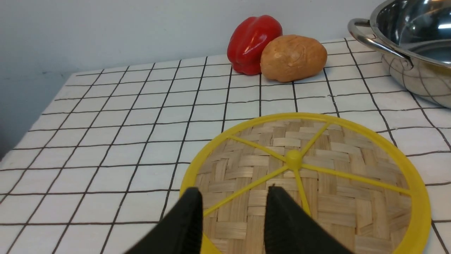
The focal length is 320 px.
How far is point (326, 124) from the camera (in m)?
0.35
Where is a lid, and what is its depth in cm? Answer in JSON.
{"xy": [338, 208], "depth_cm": 25.3}
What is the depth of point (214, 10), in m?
0.52
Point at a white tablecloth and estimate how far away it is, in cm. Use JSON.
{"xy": [116, 131], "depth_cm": 42.3}
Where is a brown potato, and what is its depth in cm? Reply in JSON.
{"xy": [294, 58], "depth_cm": 42.0}
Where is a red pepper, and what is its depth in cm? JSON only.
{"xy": [252, 42], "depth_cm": 45.4}
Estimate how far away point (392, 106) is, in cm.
38.4
